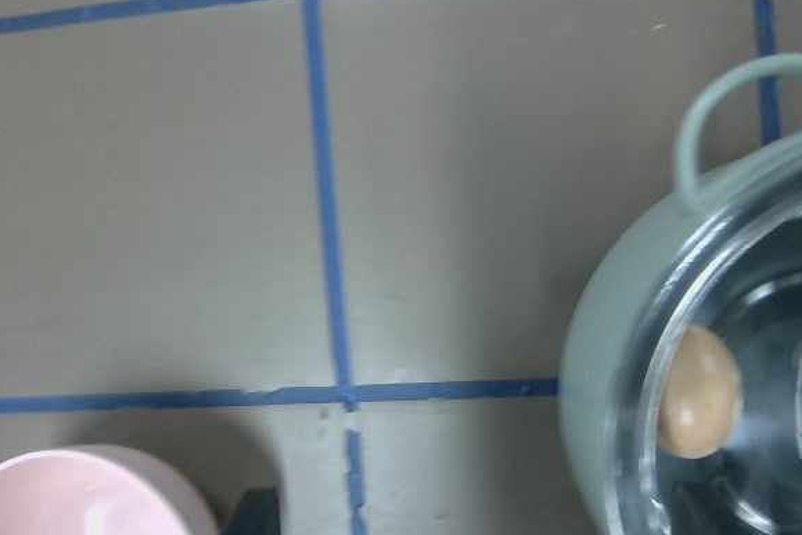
Right now, the egg is 0.18 m from the gripper tips.
